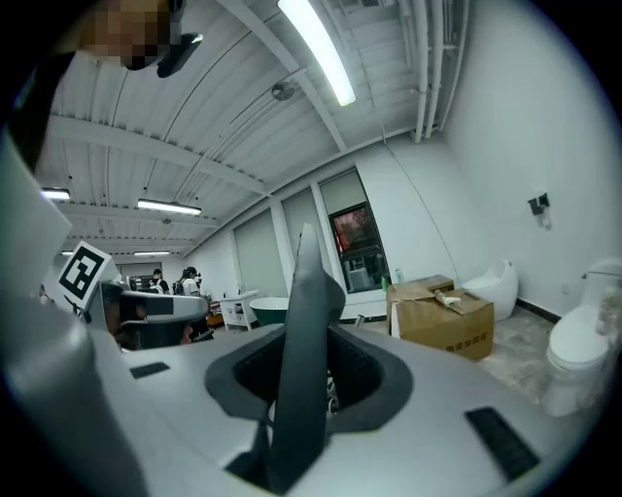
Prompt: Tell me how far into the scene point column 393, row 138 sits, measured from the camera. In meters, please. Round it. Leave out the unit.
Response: 1.9

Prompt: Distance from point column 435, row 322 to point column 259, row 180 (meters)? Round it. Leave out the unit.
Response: 3.2

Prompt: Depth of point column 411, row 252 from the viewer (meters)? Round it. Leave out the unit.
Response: 1.8

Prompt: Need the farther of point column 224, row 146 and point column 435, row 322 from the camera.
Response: point column 224, row 146

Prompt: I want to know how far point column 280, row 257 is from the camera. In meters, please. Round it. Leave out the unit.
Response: 2.8

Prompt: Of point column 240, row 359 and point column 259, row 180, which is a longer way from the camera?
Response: point column 259, row 180

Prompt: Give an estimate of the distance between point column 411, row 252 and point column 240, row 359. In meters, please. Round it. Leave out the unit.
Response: 2.2

